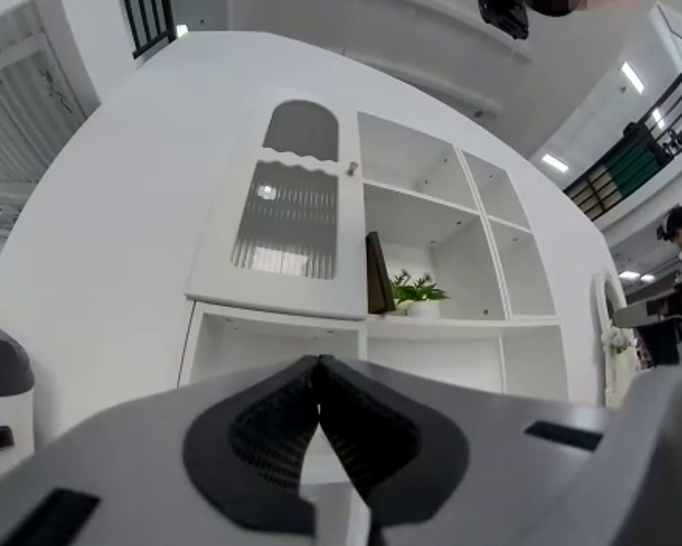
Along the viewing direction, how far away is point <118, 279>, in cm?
52.9cm

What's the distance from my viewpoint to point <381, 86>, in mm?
1333mm

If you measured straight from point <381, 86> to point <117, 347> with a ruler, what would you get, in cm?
196.2cm

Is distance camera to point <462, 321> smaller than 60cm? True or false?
true

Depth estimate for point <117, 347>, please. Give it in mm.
472mm

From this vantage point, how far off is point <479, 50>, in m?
2.737m

